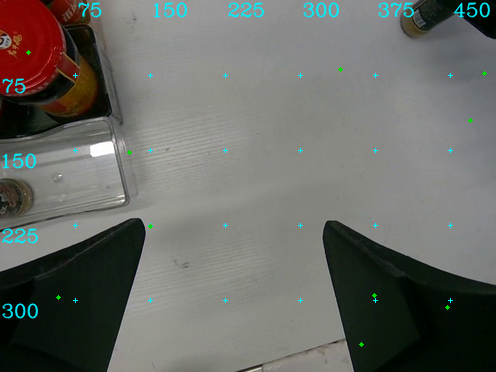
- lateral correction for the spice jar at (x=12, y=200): Left.
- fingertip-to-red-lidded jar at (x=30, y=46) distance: 17 cm.
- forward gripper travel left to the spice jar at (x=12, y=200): 9 cm.
